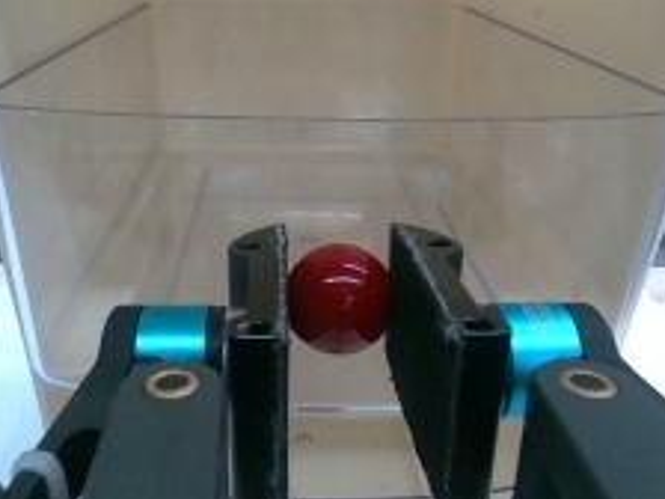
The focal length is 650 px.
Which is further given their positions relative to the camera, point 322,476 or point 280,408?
point 322,476

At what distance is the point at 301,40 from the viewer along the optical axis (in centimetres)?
25.1

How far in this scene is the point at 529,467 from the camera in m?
0.075

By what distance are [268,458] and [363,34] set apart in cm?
20.7

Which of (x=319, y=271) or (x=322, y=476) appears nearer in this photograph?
(x=319, y=271)

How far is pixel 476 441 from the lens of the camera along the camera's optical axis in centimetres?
7.9

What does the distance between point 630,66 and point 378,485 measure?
0.157 metres

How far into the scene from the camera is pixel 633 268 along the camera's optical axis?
0.380ft

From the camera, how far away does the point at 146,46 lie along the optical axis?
0.229 m

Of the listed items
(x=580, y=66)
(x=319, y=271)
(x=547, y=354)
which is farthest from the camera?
(x=580, y=66)

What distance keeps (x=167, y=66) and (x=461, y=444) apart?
207mm

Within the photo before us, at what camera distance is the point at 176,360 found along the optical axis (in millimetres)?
70

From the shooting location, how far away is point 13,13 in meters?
0.116

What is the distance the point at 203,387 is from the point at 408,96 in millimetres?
216

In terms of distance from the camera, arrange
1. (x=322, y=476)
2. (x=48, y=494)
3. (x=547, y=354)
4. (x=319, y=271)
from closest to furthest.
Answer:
(x=48, y=494)
(x=547, y=354)
(x=319, y=271)
(x=322, y=476)

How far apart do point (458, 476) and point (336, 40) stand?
0.671 feet

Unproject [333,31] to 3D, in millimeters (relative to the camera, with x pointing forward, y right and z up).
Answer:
(252, 0, 84)

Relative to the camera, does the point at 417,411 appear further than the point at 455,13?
No

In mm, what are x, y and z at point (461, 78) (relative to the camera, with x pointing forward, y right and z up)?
(251, 48, 65)

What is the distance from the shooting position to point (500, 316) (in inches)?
3.18

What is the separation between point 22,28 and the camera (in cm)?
11.9

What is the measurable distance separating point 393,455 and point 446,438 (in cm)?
17.0

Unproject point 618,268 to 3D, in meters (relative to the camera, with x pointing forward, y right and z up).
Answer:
(0.118, 0.050, -0.003)
